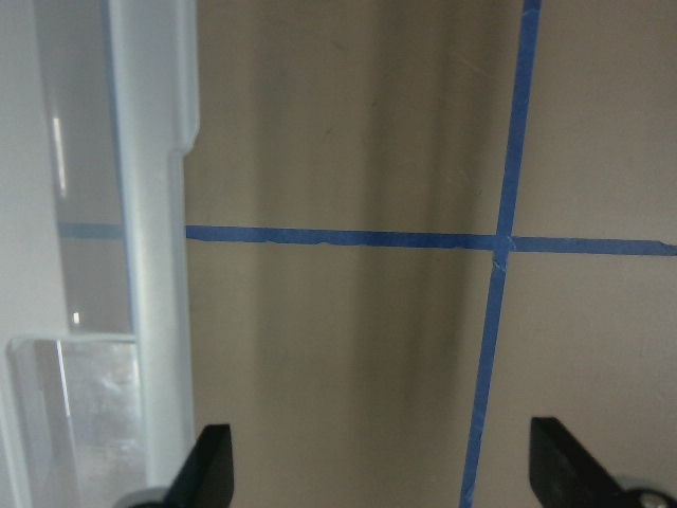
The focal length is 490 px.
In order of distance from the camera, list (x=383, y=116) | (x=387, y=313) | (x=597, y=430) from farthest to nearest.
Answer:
(x=597, y=430)
(x=387, y=313)
(x=383, y=116)

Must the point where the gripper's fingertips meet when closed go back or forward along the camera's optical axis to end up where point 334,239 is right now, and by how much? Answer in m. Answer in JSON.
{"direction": "forward", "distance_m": 0.158}

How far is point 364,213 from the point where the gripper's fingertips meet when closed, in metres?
0.17

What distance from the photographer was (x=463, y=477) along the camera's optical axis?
375mm

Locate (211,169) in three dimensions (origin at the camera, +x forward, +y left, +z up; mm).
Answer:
(304, 80, 52)

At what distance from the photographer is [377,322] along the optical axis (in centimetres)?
33.6

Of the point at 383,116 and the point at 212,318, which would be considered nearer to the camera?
the point at 383,116

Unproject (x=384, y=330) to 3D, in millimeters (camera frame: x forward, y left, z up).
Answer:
(337, -30, -53)

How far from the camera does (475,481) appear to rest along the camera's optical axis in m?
0.38

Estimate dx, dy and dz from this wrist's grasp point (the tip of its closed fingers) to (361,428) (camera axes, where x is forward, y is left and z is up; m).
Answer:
(0.201, -0.003, -0.070)

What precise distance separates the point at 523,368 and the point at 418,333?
80mm

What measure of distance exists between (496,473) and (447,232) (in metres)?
0.20

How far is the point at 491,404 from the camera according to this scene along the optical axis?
1.166ft

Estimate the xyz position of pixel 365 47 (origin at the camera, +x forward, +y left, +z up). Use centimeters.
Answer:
(28.3, -1.4, 11.9)

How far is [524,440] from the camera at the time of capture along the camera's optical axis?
36.5 cm

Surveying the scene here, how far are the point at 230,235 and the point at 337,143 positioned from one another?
0.09 metres

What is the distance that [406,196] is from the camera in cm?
31.0

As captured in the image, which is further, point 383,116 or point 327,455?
point 327,455

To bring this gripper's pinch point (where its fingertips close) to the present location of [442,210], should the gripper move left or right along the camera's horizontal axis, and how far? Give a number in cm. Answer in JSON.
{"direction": "right", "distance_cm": 5.3}

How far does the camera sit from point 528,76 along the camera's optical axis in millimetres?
288

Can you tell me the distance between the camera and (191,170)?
0.30m

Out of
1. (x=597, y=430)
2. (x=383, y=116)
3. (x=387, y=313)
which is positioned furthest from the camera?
(x=597, y=430)

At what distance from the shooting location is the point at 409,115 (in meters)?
0.29

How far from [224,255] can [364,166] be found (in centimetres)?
10.7

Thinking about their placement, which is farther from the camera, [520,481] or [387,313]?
[520,481]

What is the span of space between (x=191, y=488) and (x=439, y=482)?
1.019 ft

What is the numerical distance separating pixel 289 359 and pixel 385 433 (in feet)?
0.30
